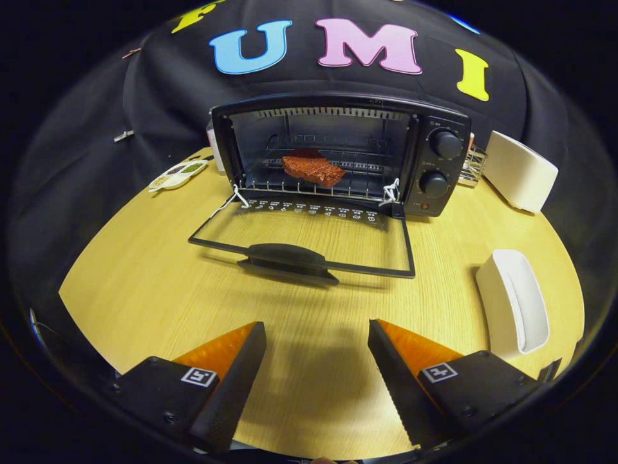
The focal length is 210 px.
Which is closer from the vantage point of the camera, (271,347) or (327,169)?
(271,347)

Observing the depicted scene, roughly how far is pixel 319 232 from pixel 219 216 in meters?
0.170

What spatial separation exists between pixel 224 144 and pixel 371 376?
1.211 ft

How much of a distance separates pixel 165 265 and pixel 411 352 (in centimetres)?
31.6

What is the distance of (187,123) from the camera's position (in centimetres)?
64.1

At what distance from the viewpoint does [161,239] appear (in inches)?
11.69

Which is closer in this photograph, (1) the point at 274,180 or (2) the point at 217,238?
(2) the point at 217,238

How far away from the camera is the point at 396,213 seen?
0.250 m

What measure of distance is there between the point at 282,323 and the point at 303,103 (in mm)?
275

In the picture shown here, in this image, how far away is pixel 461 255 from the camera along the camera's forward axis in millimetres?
238

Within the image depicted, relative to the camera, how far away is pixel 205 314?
20.0 centimetres

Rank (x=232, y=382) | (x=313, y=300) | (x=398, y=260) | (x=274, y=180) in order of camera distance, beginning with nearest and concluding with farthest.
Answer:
1. (x=232, y=382)
2. (x=313, y=300)
3. (x=398, y=260)
4. (x=274, y=180)

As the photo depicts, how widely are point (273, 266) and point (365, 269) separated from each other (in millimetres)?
98

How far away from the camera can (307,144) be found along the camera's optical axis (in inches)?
15.92

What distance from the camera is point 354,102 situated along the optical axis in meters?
0.187

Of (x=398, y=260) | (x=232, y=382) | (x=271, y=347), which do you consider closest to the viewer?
(x=232, y=382)

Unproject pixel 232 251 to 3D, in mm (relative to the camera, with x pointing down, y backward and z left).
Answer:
(23, -214, 82)

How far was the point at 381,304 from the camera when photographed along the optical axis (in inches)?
7.90

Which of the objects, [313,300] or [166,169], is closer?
[313,300]

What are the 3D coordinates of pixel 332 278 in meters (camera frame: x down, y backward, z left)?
(0.056, -0.215, -0.025)

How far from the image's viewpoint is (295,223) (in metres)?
0.300

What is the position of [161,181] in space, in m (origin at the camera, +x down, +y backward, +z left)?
(-0.162, -0.457, 0.399)

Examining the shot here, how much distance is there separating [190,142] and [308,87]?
0.527 m
